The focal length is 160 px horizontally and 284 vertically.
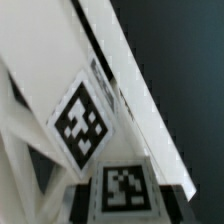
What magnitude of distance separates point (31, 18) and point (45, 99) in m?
0.022

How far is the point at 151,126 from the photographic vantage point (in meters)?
0.162

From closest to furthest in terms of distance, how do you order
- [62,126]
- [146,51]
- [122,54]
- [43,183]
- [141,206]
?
[141,206] → [62,126] → [122,54] → [146,51] → [43,183]

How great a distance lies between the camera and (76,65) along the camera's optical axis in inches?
3.04

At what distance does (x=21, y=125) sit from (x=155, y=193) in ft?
0.252

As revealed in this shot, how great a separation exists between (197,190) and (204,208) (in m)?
0.021

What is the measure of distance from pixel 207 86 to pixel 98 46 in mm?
129

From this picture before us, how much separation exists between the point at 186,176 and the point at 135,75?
86 mm

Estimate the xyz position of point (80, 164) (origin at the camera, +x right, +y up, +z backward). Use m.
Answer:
(-0.018, -0.017, -0.087)

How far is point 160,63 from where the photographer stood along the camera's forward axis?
17.9 centimetres

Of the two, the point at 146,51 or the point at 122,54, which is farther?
the point at 146,51

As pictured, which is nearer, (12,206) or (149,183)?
(149,183)

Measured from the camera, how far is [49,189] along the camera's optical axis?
0.344 feet

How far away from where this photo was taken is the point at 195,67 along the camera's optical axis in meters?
0.181

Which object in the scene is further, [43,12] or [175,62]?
[175,62]

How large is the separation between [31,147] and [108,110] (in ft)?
0.506

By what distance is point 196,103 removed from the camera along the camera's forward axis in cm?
18.9

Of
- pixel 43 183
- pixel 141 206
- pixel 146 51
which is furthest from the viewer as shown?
pixel 43 183

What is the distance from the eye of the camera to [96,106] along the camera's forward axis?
81mm

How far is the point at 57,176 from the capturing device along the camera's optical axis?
0.104 meters

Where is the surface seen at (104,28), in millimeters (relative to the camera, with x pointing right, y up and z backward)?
(-8, 42, -144)

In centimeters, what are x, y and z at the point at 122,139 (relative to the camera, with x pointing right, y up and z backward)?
(0.5, -0.9, -8.5)

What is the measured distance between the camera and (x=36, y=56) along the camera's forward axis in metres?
0.076
